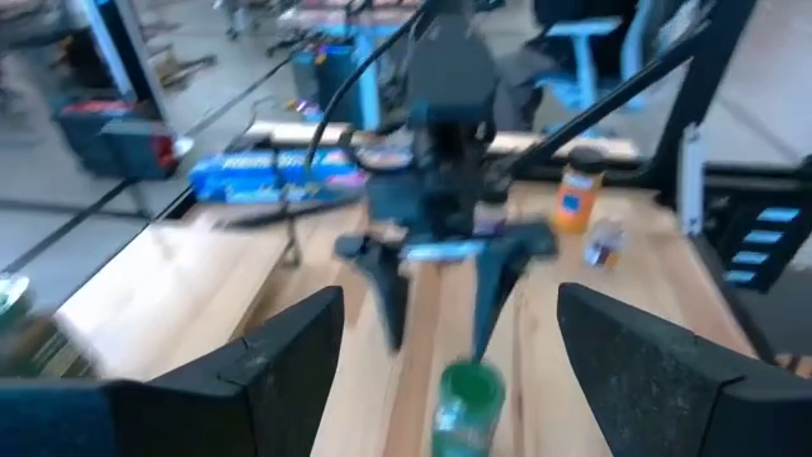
Query: How far off are the gripper fingertips from the green-lidded jar at pixel (472, 385), in cm?
Result: 18.6 cm
